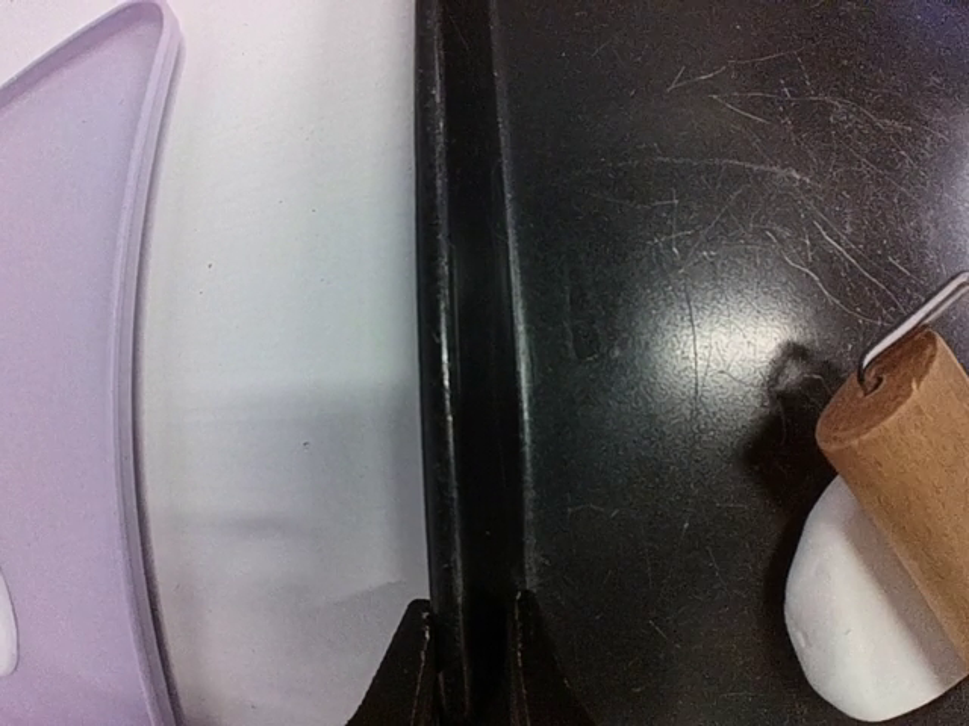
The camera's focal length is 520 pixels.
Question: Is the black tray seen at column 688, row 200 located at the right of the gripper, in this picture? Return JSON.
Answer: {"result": true}

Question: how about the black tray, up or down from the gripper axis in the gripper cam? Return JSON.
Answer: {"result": "up"}

